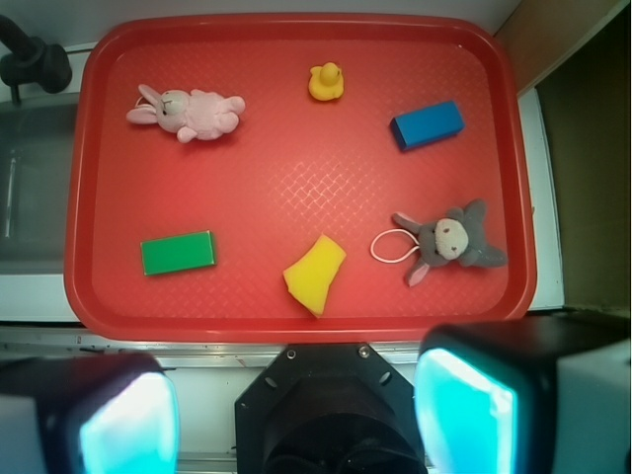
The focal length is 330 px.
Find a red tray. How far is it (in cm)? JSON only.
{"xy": [295, 321], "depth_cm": 28.1}
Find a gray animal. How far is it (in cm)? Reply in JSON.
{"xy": [449, 240], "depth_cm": 25.9}
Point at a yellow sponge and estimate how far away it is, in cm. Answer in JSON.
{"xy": [316, 274], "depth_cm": 26.0}
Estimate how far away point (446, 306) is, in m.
0.288
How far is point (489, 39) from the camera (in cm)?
29.4
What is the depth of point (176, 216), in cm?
29.0
